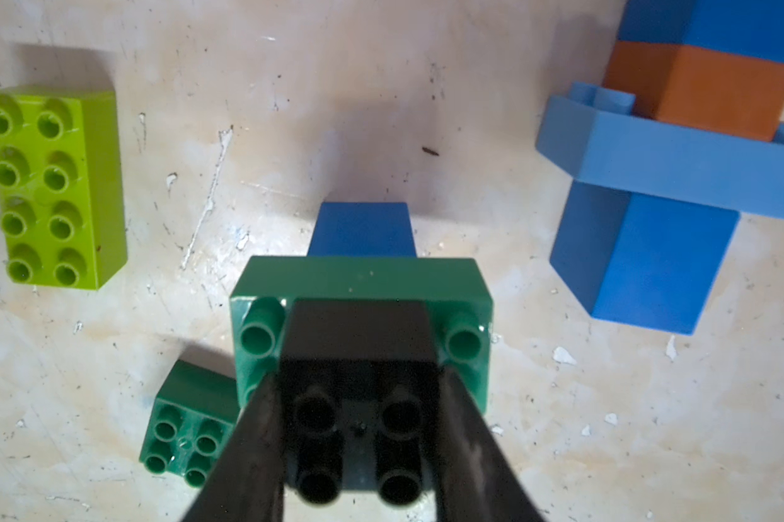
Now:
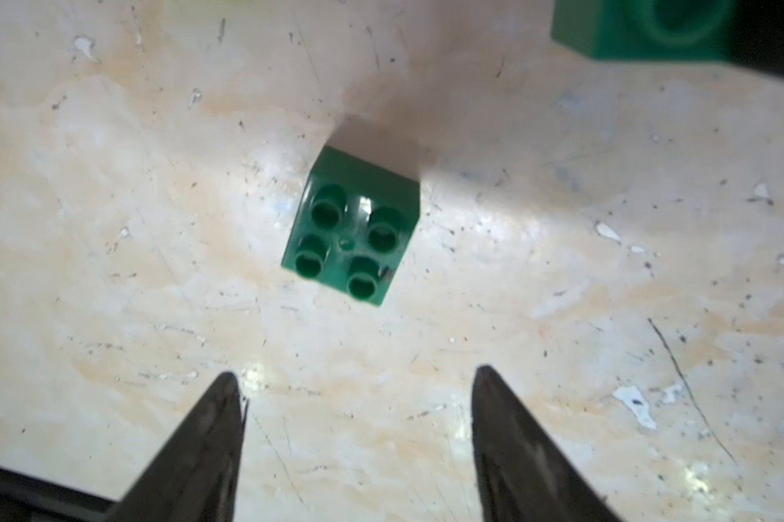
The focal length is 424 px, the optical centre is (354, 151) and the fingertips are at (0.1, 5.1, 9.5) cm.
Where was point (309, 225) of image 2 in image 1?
[155, 435]
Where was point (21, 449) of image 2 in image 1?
out of view
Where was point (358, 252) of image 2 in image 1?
[194, 450]
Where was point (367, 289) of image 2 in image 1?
[199, 478]
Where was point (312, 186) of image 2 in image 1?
[155, 406]
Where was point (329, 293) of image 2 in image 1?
[177, 478]
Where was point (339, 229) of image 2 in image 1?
[178, 436]
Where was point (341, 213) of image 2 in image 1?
[177, 427]
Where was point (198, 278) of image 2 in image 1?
[82, 457]
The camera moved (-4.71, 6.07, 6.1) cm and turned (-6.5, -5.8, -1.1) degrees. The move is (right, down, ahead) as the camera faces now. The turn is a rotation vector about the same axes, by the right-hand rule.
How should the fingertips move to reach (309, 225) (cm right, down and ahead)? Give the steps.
Match in image 1: (155, 435)
Lens distortion: small, but non-square pixels can throw off triangulation
Depth ≈ 11.5 cm
Right of the camera = (x − centre x) × depth ÷ focal length = (309 − 354) × 11.5 ÷ 424 = -1.2 cm
Down from the camera = (y − centre y) × depth ÷ focal length = (225 − 151) × 11.5 ÷ 424 = 2.0 cm
Offset = (right, down, depth) − fingertips = (-1.2, 2.0, 11.5) − (0.1, 5.1, 9.5) = (-1.3, -3.1, 2.0) cm
Between the fingers? no
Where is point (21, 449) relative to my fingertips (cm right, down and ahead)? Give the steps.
Match in image 1: out of view, so can't triangulate
Depth ≈ 21.1 cm
Right of the camera ≈ -16.6 cm
Down from the camera ≈ 13.9 cm
Offset = (right, down, depth) − fingertips = (-16.6, 13.9, 21.1) − (0.1, 5.1, 9.5) = (-16.7, 8.8, 11.6) cm
Between the fingers? no
